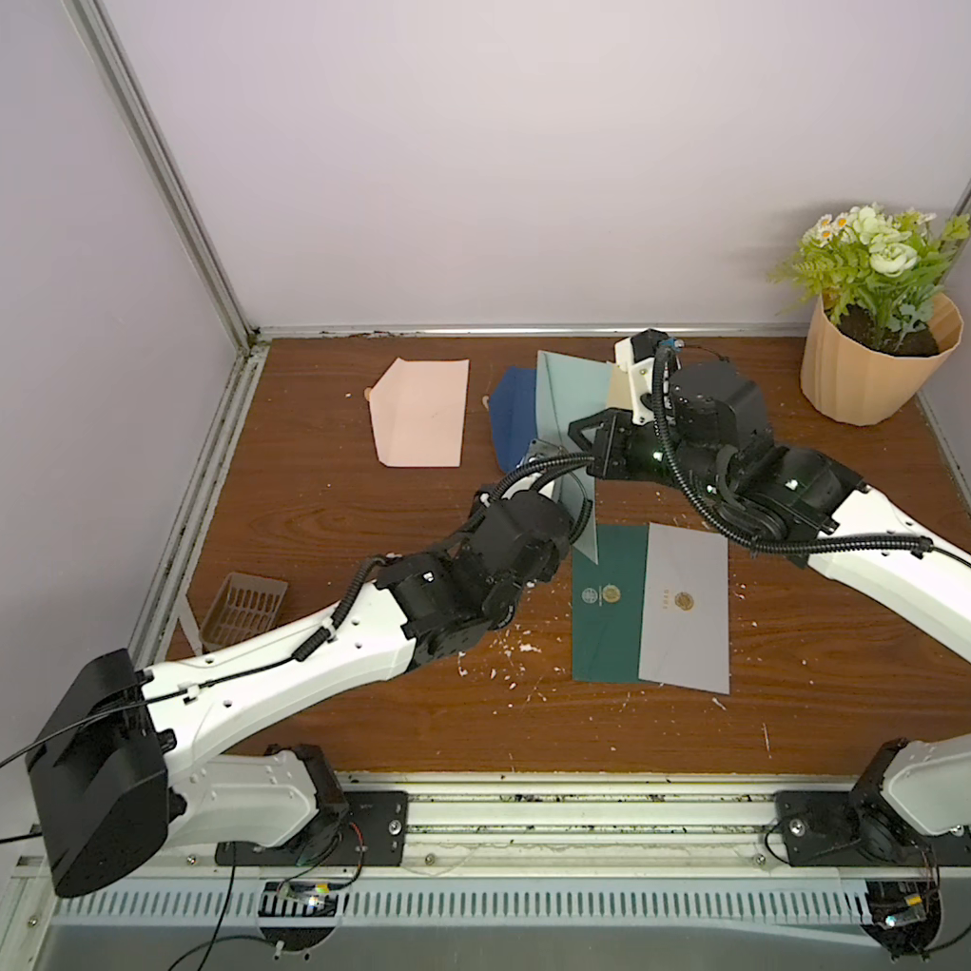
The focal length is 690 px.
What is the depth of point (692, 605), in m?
0.913
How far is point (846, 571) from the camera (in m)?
0.504
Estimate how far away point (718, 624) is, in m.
0.899
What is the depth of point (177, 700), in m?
0.437
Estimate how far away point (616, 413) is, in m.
0.631
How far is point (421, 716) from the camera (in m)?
0.835
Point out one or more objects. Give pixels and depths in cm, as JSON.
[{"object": "pink envelope", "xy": [418, 407], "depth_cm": 112.9}, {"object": "ribbed terracotta plant pot", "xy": [851, 381], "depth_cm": 100.9}, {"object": "green plant white flowers", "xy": [878, 265], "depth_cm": 89.9}]
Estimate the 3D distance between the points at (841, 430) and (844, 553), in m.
0.665
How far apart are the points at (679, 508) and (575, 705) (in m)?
0.409
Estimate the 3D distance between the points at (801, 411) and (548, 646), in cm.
56.9
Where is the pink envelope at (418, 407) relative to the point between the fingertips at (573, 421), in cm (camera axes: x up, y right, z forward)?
0.7, -23.0, 39.5
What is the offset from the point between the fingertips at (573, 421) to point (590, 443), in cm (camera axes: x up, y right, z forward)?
-2.1, 1.4, -3.5
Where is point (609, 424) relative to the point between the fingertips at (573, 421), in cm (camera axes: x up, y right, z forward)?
0.1, 2.6, -9.8
